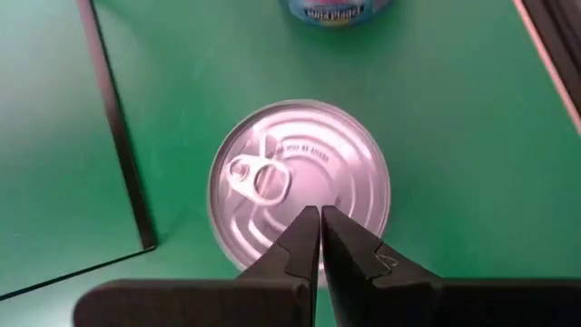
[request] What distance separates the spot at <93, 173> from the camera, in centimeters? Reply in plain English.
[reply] 19.8cm, roughly.
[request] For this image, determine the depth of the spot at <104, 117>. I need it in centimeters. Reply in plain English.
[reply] Estimated at 19.9cm.
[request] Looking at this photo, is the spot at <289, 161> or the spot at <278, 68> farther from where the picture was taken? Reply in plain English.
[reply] The spot at <278, 68> lies farther out.
